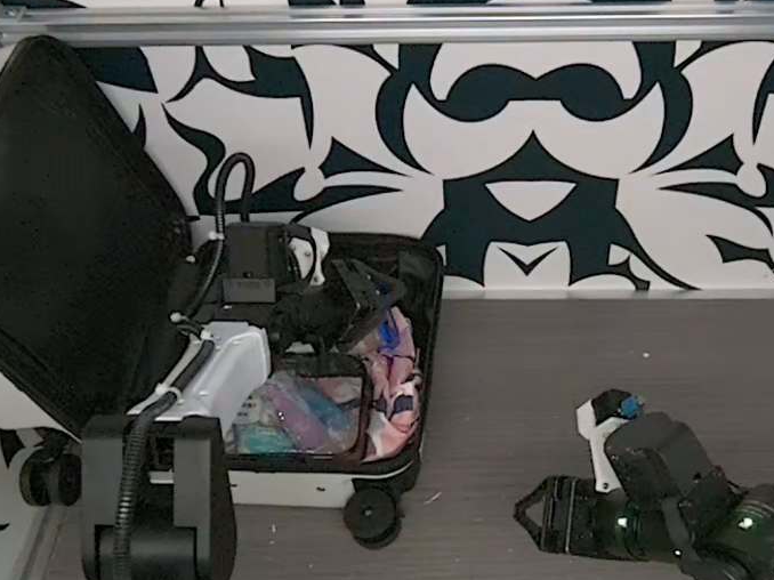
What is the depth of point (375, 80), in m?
1.03
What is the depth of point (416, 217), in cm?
118.1
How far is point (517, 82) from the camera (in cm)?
103.5
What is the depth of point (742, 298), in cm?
125.9
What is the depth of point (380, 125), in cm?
107.7
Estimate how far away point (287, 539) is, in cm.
99.2
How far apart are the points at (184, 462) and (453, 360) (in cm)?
62.4
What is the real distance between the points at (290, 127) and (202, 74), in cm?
11.7
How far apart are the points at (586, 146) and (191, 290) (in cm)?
54.4
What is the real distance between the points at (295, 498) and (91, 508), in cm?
40.2
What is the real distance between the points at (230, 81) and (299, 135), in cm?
10.3
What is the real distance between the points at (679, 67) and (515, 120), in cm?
20.7
